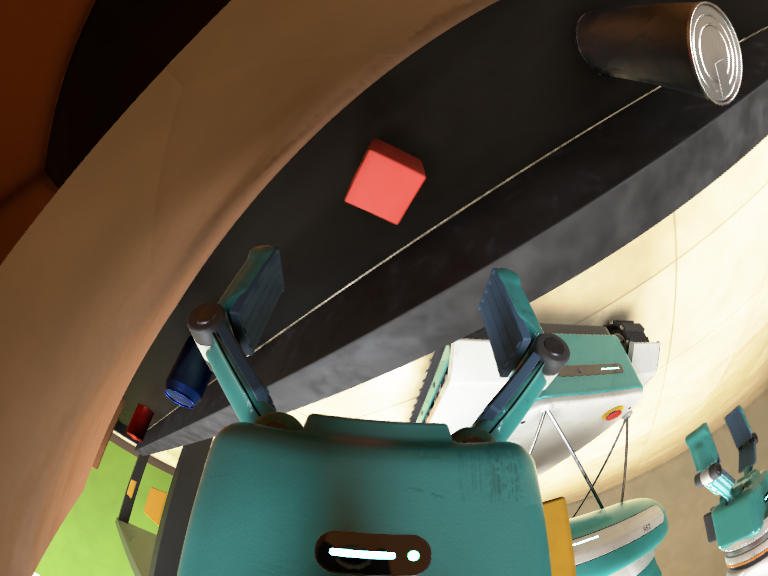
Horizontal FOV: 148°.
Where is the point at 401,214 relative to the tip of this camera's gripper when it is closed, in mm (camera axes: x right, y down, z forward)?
(14, -56, 106)

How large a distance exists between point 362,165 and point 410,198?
0.154 ft

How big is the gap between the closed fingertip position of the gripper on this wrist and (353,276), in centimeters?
21.7

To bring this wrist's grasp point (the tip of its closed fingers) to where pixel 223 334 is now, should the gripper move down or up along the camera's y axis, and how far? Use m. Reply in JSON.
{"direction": "down", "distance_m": 0.020}

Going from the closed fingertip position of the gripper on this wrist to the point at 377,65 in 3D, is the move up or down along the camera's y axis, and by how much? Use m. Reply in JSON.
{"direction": "up", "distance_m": 0.090}

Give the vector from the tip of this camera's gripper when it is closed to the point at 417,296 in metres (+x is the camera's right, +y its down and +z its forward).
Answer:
(0.028, 0.012, 0.112)

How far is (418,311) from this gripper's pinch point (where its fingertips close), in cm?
11.4

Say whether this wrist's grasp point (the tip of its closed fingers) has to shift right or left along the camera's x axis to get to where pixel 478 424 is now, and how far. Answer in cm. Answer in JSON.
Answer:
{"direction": "right", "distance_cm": 2.7}

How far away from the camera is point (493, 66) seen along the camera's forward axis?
195 mm

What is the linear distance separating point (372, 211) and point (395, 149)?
62mm

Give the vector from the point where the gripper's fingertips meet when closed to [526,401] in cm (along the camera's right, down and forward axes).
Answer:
(4.5, 4.1, -5.3)

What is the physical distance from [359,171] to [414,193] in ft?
0.155

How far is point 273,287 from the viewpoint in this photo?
12.5 centimetres

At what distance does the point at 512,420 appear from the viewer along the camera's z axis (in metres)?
0.078

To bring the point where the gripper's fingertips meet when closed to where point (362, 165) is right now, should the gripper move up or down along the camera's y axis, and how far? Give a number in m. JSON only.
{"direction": "up", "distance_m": 0.089}

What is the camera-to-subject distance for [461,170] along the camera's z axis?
0.262 metres

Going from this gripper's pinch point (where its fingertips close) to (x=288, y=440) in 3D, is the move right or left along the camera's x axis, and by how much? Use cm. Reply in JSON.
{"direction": "left", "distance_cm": 1.9}

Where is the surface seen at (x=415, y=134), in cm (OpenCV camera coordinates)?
(2.8, -13.8, 24.3)

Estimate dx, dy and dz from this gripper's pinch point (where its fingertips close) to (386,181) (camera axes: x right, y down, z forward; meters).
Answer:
(0.002, -0.078, 0.088)

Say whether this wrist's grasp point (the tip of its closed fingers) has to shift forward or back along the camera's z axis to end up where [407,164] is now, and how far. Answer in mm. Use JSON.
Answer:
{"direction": "forward", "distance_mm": 85}
